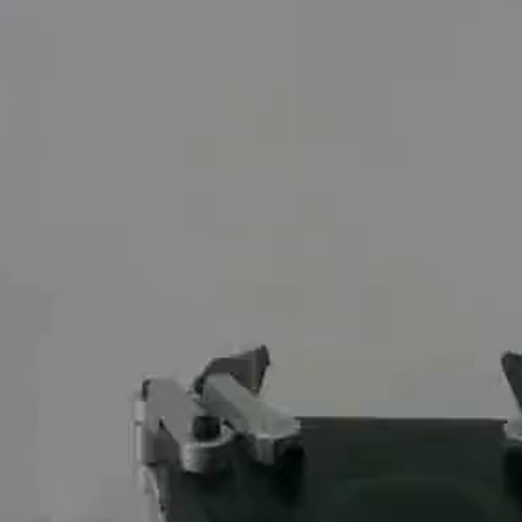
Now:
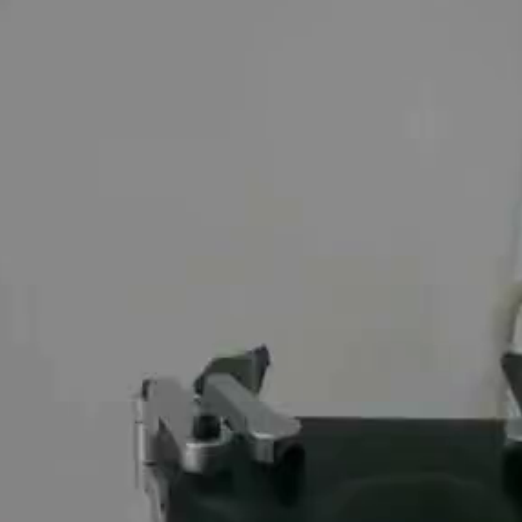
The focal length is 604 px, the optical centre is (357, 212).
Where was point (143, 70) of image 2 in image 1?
[326, 96]
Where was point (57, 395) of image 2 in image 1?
[164, 341]
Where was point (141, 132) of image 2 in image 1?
[308, 146]
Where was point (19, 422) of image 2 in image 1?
[125, 353]
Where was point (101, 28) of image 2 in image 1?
[304, 53]
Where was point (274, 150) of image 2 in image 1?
[412, 195]
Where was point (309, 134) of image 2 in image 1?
[446, 190]
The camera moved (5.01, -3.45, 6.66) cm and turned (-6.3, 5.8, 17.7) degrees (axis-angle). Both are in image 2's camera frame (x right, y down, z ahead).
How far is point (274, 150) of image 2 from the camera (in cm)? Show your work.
In image 1: (412, 195)
Lens distortion: small
Without the rotation = (412, 195) rotated by (6.3, -5.8, -17.7) degrees = (334, 123)
Disparity in x = 334 - 274 = 60 px
Pixels from centre = 334 - 357 = -23 px
Depth = (focal length * move right - pixels from centre * move ahead) / disparity = (604 * 5.01 - (-23) * 6.66) / 60 = (3026.04 - (-153.18)) / 60 = 3179.22 / 60 = 53.0 cm
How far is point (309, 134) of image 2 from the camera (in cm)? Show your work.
In image 1: (446, 190)
Lens distortion: small
Without the rotation = (446, 190) rotated by (6.3, -5.8, -17.7) degrees = (365, 108)
Disparity in x = 365 - 309 = 56 px
Pixels from centre = 365 - 357 = 8 px
Depth = (focal length * move right - pixels from centre * move ahead) / disparity = (604 * 5.01 - 8 * 6.66) / 56 = (3026.04 - 53.28) / 56 = 2972.76 / 56 = 53.1 cm
